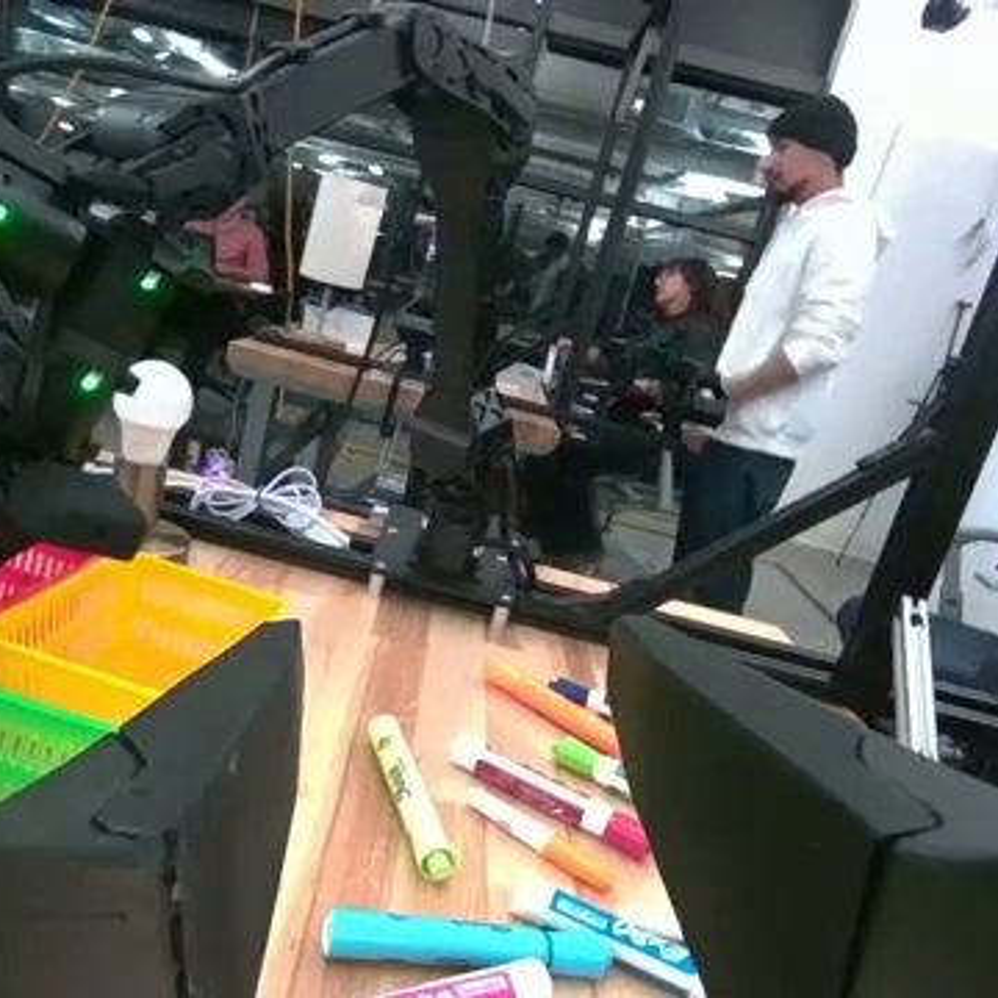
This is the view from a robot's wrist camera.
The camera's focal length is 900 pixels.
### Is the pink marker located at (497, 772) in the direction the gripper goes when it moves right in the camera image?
yes

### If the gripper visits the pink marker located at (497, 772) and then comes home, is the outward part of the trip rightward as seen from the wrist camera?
yes

